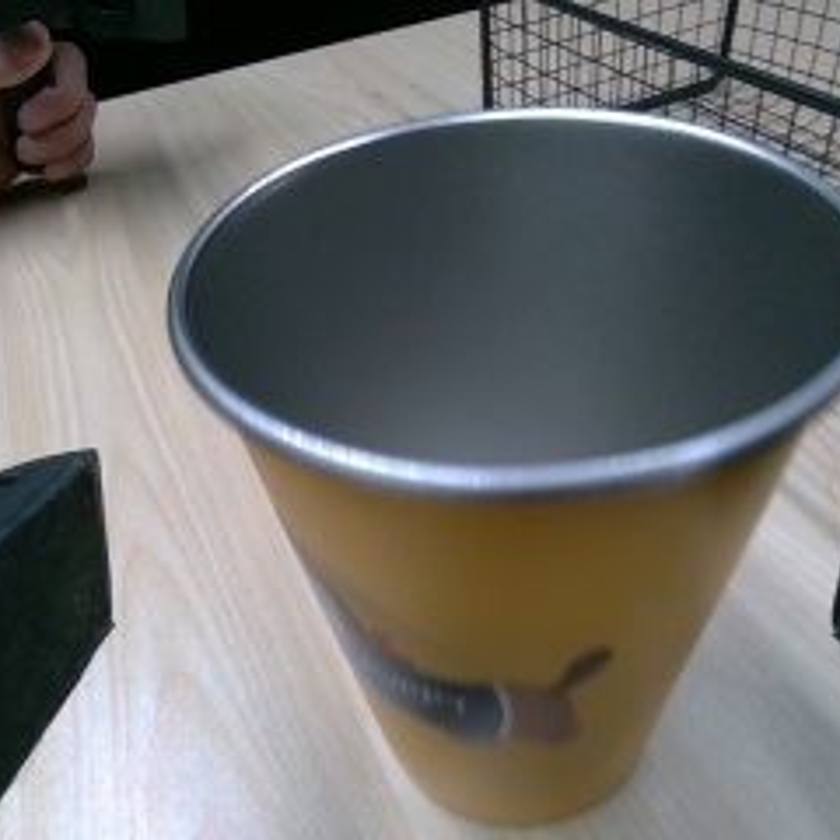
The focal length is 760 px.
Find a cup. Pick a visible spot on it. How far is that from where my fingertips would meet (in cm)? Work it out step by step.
Where the fingertips would meet: pixel (454, 464), depth ~ 11.2 cm
Cup: pixel (526, 313), depth ~ 14.5 cm
Forward = object depth - fingertip depth = 14.5 - 11.2 = 3.3 cm
Right of the fingertips ~ 1.6 cm
Down from the fingertips ~ -2.7 cm
Total distance = sqrt(forward**2 + right**2 + down**2) = sqrt(3.3**2 + 1.6**2 + (-2.7)**2) = 4.6 cm
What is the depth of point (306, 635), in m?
0.186
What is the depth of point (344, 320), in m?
0.135
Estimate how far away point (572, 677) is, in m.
0.099
